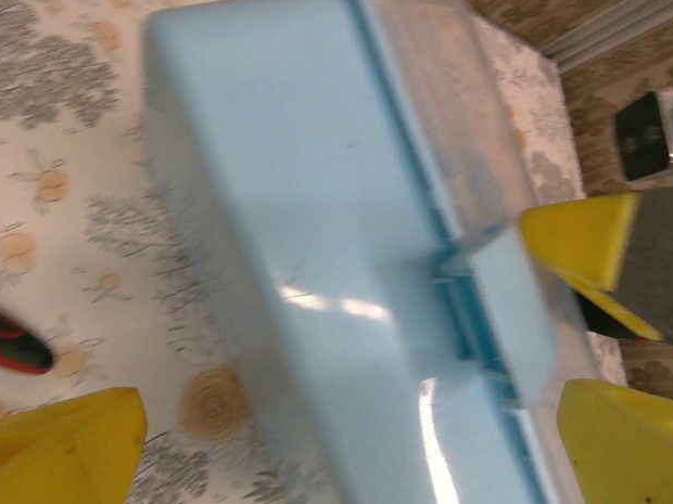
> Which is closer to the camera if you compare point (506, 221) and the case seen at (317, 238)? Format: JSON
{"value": "case seen at (317, 238)"}
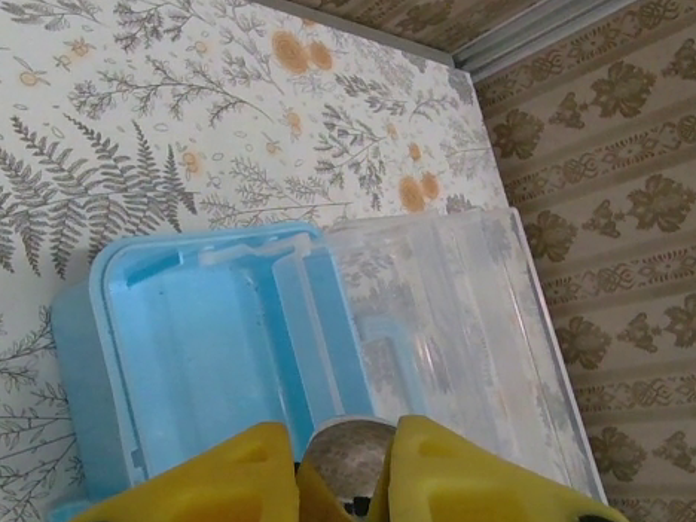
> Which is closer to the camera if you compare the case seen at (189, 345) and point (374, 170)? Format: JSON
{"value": "case seen at (189, 345)"}
